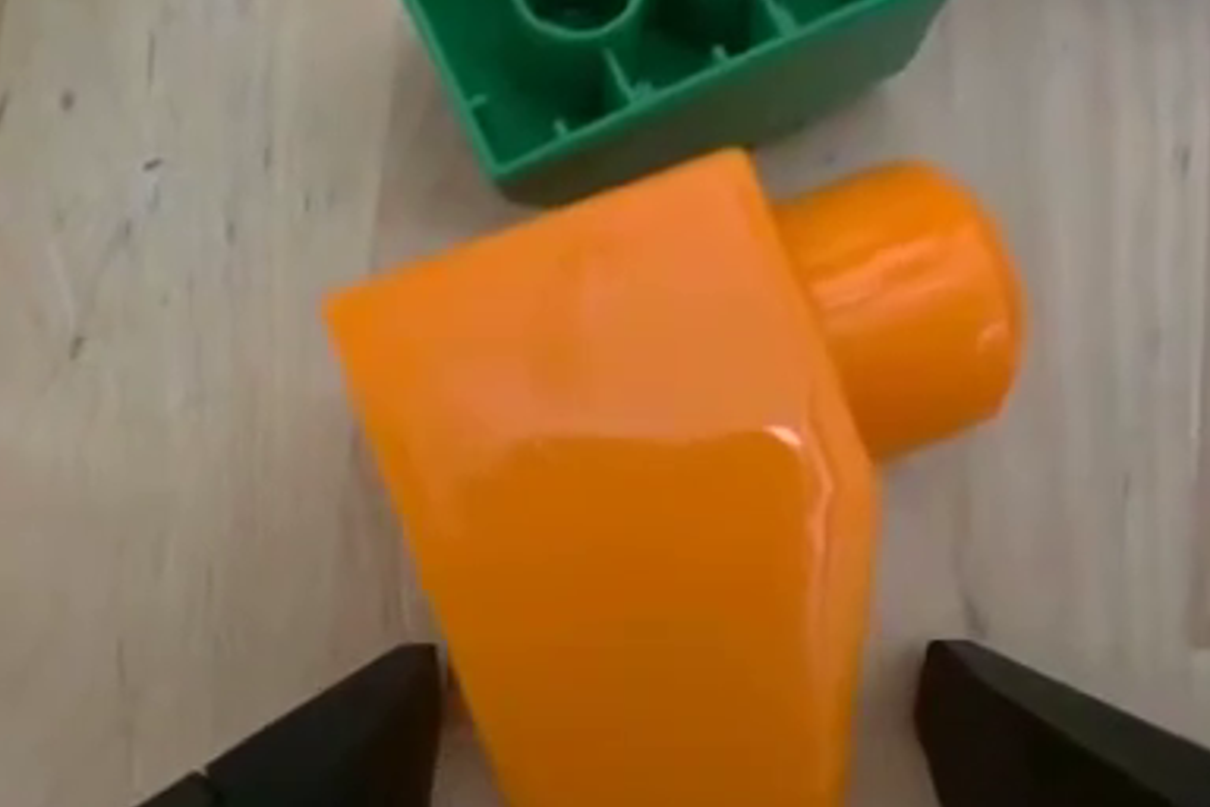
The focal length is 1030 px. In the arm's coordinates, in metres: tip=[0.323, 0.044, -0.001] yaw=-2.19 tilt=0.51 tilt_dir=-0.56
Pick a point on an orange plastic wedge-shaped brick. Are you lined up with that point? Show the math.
Orange plastic wedge-shaped brick: pixel (653, 550)
Spot straight below the gripper: (678, 680)
Offset right in the image: about -0.004 m
Offset up in the image: about 0.011 m
Image right, in the arm's axes = (cos(yaw), sin(yaw)) = (cos(-2.19), sin(-2.19)) = (-0.580, -0.814)
Image up, in the arm's axes = (-sin(yaw), cos(yaw)) = (0.814, -0.580)
Move = offset right * image right + offset up * image up = -0.004 * (-0.580, -0.814) + 0.011 * (0.814, -0.580) = (0.011, -0.003) m
Target = tip + move = (0.323, 0.044) + (0.011, -0.003) = (0.334, 0.041) m
Length of the move = sqrt(0.011^2 + (-0.003)^2) = 0.011 m
Lined up (within 0.02 m)? 0.011 < 0.02, so yes
